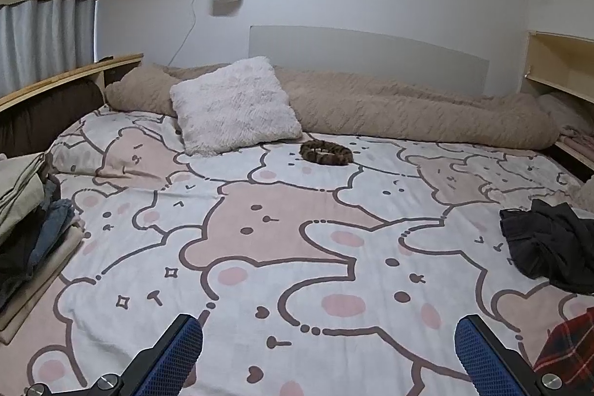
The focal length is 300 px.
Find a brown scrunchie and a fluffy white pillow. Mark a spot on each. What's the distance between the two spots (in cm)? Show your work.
Brown scrunchie: at (326, 153), depth ≈ 88.2 cm
Fluffy white pillow: at (235, 106), depth ≈ 87.4 cm
Gap in the image plane ≈ 33.6 cm
Depth gap = 88.2 - 87.4 = 0.8 cm
Straight-line distance = √(gap in the image plane² + depth gap²) = √(33.6² + 0.8²) = 33.6 cm
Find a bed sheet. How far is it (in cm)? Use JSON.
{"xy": [328, 237], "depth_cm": 55.7}
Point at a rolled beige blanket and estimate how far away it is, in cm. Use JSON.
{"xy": [425, 106], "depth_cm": 108.1}
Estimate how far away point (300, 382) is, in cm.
31.0
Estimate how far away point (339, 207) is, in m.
0.647
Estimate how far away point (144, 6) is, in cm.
94.4
